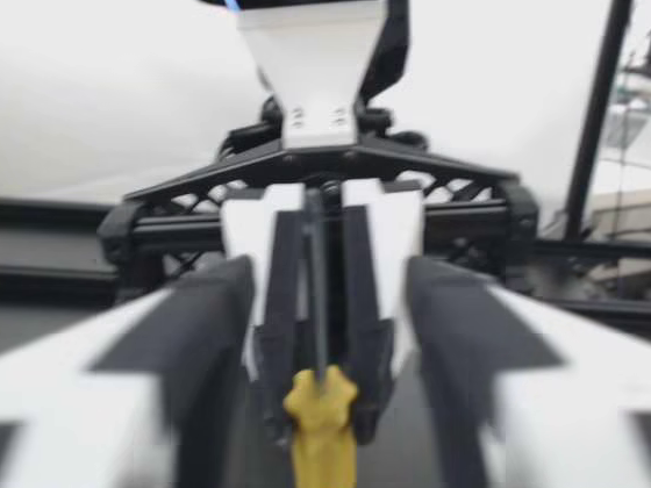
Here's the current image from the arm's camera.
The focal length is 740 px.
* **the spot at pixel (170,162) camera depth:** 91.6 centimeters
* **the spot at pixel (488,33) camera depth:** 81.8 centimeters
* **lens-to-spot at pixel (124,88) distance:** 86.5 centimeters
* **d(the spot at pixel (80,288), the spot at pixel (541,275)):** 46.1 centimeters
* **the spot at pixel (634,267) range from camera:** 81.4 centimeters
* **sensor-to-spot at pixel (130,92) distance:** 86.8 centimeters
